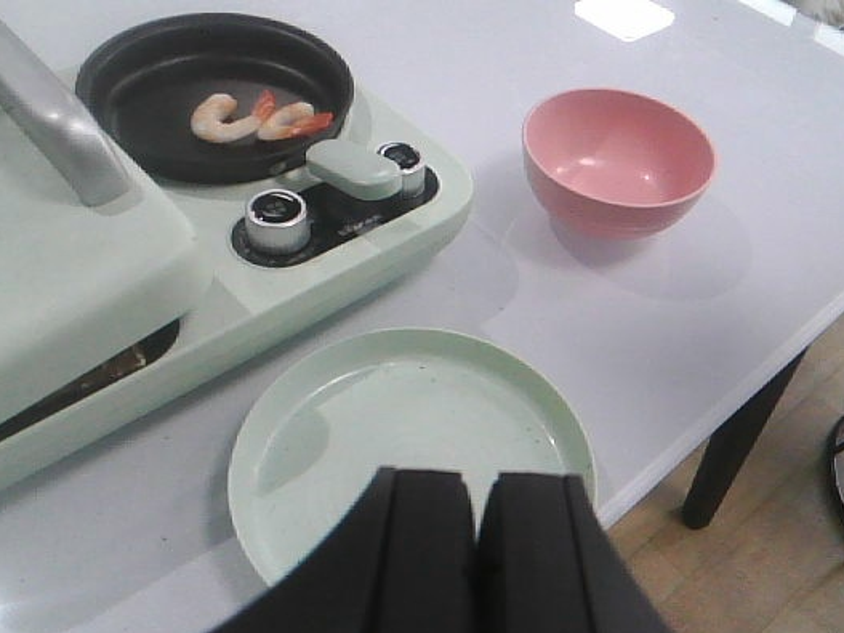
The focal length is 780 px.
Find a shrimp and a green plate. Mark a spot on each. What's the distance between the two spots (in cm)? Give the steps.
Shrimp: pixel (297, 119), depth ≈ 49.7 cm
Green plate: pixel (428, 399), depth ≈ 44.7 cm
Offset across the image ≈ 19.4 cm
Depth offset = 49.7 - 44.7 = 5.0 cm
Distance = sqrt(offset across the image^2 + depth offset^2) = sqrt(19.4^2 + 5.0^2) = 20.0 cm
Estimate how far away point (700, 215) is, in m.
0.592
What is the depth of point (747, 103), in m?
0.699
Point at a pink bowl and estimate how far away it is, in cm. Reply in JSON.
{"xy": [620, 164], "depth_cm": 59.5}
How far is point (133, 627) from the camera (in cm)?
35.4
